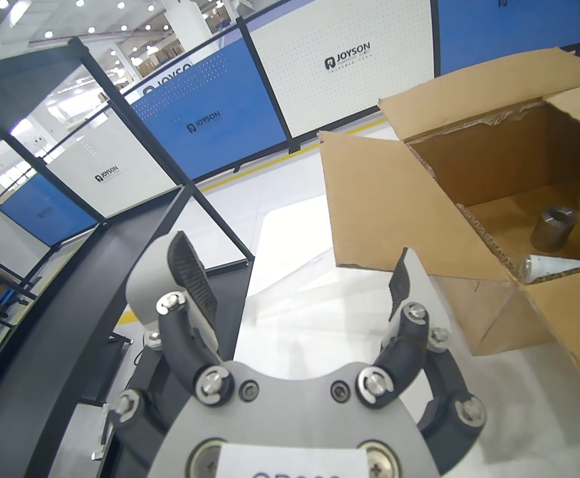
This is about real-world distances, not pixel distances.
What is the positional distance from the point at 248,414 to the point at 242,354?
331mm

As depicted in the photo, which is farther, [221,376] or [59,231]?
[59,231]

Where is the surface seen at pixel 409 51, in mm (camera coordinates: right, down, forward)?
(1025, -1680, 1815)

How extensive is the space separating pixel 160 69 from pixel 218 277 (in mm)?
2113

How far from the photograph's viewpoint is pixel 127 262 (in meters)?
0.40

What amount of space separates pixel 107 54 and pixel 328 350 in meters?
5.65

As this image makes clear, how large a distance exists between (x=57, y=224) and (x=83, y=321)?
3487 mm

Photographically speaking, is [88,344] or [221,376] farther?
[88,344]

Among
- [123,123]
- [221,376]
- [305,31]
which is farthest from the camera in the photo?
[123,123]

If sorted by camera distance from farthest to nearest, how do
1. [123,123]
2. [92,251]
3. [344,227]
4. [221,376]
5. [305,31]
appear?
[123,123] → [305,31] → [92,251] → [344,227] → [221,376]

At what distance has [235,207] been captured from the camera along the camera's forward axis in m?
1.90

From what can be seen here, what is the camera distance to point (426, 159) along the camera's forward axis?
30.6 cm

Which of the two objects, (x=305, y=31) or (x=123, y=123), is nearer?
(x=305, y=31)

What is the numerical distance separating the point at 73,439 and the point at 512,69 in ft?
6.46

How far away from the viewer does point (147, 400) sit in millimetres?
65

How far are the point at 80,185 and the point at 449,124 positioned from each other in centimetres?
338.0

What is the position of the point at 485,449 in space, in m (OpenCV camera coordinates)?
(0.182, 0.202, 0.177)

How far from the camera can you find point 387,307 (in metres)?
0.31

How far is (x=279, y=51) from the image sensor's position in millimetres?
1765

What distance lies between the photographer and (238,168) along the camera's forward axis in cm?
244.9

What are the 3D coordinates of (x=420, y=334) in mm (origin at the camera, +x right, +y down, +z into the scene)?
(45, 34, 75)

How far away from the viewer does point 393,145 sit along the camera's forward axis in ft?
0.90

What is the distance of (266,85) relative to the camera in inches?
74.87
